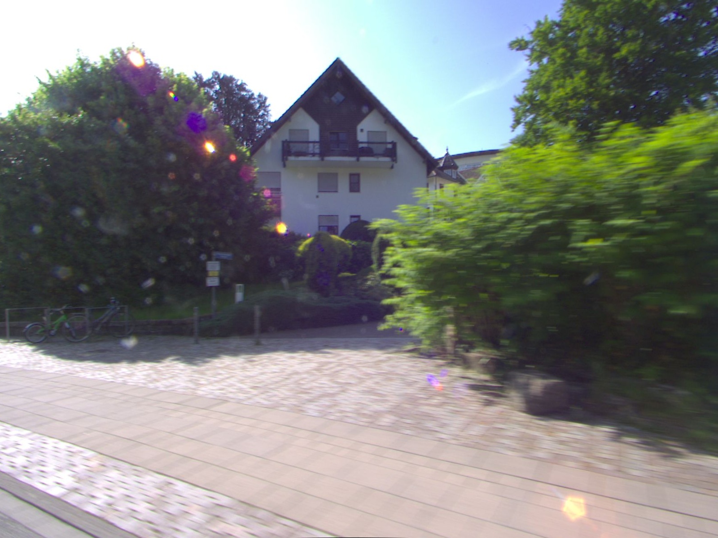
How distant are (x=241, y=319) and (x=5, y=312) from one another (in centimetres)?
801

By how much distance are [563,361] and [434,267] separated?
2.10 metres

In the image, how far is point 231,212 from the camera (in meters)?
17.3

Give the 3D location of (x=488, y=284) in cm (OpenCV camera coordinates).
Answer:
(165, 19, 564)

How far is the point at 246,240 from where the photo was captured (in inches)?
832

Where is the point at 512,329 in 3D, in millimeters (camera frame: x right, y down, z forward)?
(2414, 918, 6971)

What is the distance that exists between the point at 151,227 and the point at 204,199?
230 centimetres

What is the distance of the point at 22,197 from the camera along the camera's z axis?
1343 centimetres

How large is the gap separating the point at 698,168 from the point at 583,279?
6.43ft

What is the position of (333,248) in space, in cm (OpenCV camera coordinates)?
(-87, -66, 1484)

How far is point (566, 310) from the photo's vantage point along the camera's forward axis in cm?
631

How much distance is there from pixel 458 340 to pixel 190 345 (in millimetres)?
6197

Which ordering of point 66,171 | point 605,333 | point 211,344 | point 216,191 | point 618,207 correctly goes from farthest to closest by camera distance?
point 216,191
point 66,171
point 211,344
point 605,333
point 618,207

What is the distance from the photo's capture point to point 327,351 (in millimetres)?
8385

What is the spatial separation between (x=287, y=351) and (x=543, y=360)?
15.5ft

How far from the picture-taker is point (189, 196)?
15968 mm

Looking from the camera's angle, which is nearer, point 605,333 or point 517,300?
point 517,300

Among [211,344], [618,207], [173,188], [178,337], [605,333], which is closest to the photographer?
[618,207]

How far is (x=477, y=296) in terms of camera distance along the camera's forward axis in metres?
5.99

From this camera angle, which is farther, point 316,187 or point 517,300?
point 316,187

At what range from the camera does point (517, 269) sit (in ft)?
19.0

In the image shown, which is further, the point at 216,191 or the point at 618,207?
the point at 216,191

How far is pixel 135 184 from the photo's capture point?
15.2m
